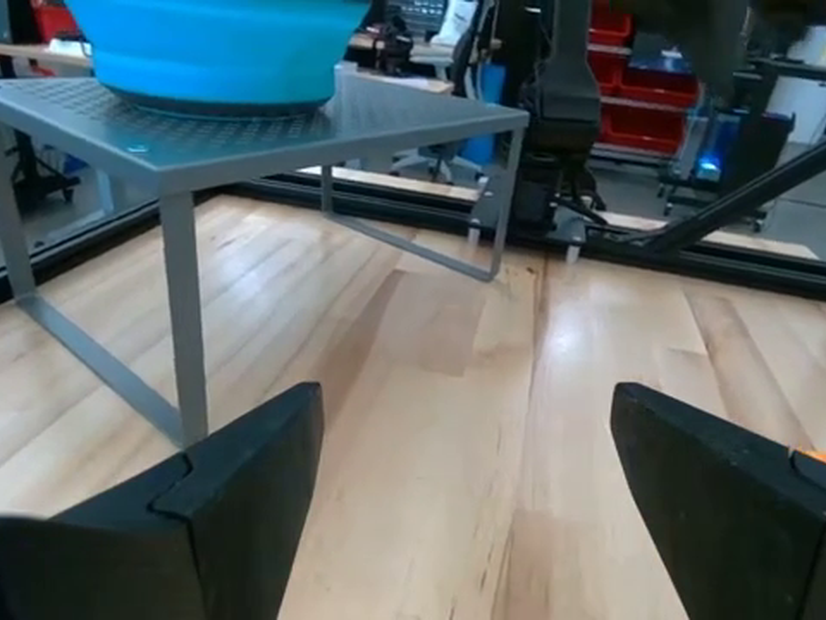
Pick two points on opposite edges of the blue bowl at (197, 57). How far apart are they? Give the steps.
Actual size ~ 13.4 cm
Edge pixels: (93, 57), (341, 57)
Apparent size = 341 - 93 = 248 px
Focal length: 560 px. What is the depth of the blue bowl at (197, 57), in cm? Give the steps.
Depth = focal length * actual size / apparent size = 560 * 13.4 / 248 = 30.3 cm
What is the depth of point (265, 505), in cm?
7.8
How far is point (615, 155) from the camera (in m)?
3.809
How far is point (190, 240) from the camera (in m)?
0.250
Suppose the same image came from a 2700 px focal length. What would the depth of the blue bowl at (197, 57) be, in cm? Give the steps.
Depth = focal length * actual size / apparent size = 2700 * 13.4 / 248 = 145.9 cm
